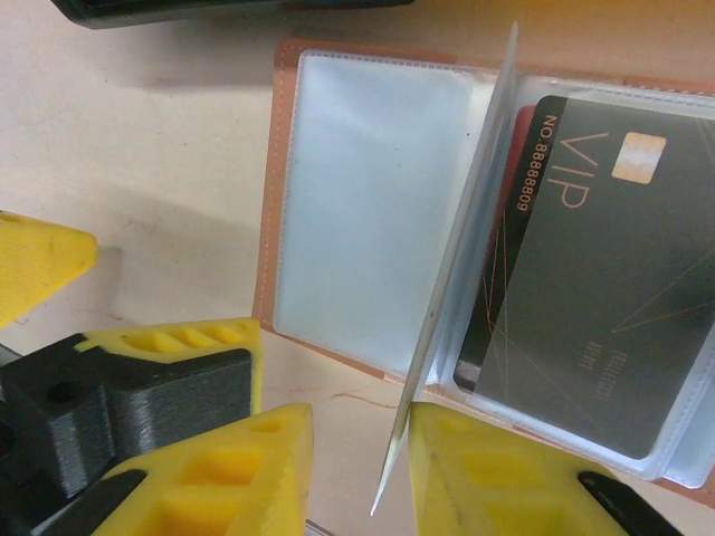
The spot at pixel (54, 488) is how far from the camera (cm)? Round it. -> 8 cm
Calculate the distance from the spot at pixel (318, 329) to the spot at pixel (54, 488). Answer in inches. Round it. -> 4 in
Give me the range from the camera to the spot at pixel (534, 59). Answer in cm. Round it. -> 12 cm
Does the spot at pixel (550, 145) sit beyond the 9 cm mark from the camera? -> yes
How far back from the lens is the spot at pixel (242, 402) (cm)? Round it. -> 11 cm
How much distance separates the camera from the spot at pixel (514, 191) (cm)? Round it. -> 12 cm
